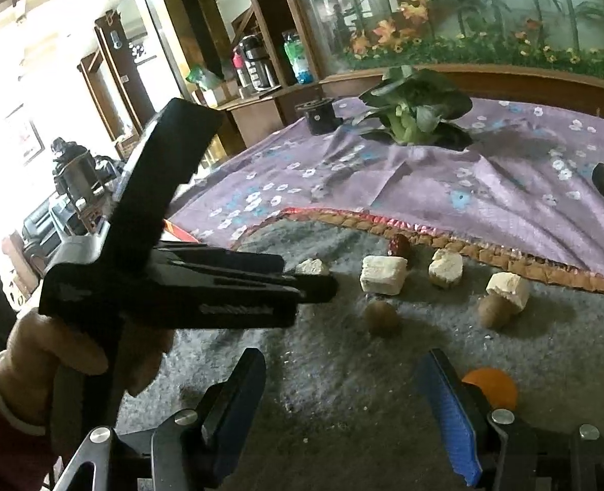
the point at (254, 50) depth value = 1676 mm
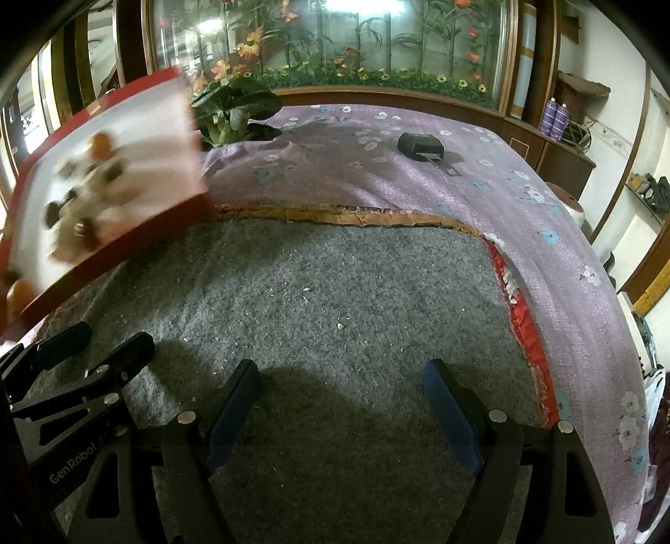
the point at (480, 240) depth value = 158 mm
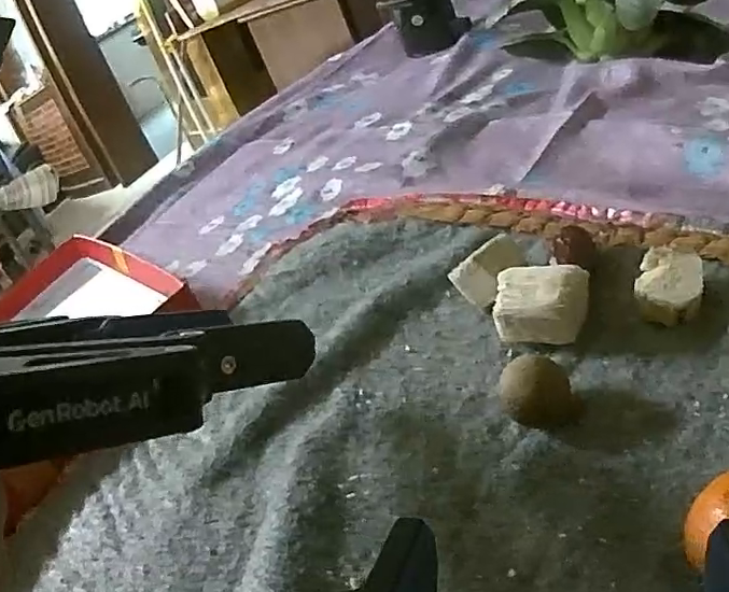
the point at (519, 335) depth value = 222 mm
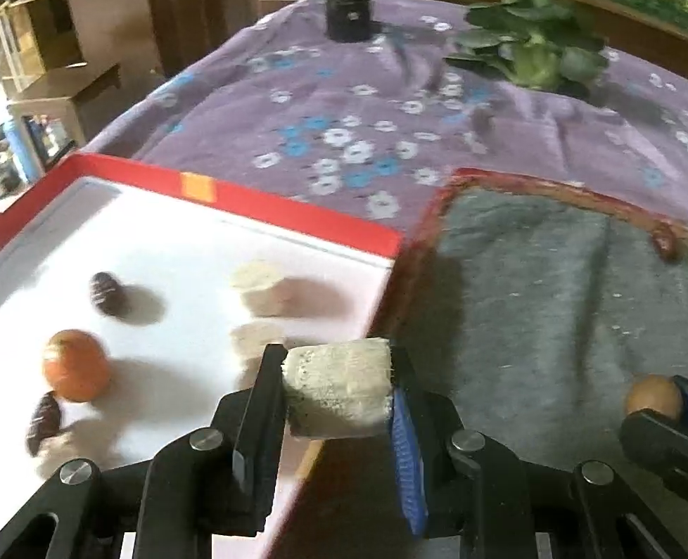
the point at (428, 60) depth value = 441 mm
